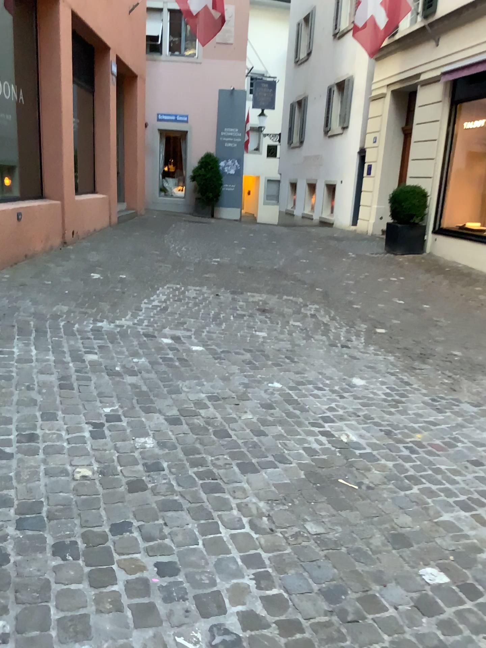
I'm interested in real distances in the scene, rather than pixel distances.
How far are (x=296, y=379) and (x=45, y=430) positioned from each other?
176 cm

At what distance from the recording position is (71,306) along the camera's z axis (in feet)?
15.0

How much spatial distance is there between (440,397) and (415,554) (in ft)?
6.29

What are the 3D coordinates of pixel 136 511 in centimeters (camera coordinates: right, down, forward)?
(-39, 71, 198)

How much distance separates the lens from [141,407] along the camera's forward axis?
286 centimetres

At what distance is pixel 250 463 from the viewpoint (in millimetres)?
2479

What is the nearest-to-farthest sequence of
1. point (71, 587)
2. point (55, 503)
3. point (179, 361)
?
point (71, 587) < point (55, 503) < point (179, 361)

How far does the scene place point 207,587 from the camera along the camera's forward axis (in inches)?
65.8

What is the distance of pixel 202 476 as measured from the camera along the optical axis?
7.56 ft

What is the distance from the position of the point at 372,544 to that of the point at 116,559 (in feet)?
3.09

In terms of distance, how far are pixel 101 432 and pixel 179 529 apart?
29.9 inches

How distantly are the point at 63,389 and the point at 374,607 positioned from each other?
1.91 metres

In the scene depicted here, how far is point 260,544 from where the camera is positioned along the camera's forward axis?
1.92 metres

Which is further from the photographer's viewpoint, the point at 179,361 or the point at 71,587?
the point at 179,361

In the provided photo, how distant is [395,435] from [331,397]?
539 mm

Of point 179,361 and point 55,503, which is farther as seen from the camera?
point 179,361

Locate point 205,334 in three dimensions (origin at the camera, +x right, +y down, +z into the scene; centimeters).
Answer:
(-30, 14, 438)

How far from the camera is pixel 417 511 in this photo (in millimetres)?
2295

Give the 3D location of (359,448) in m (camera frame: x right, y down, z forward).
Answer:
(0.61, 0.68, 2.81)

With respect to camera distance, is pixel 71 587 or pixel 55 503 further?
pixel 55 503

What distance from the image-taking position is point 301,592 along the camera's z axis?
1.71 meters

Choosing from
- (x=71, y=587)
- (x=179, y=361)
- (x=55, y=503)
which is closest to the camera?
(x=71, y=587)

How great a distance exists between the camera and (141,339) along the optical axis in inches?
157
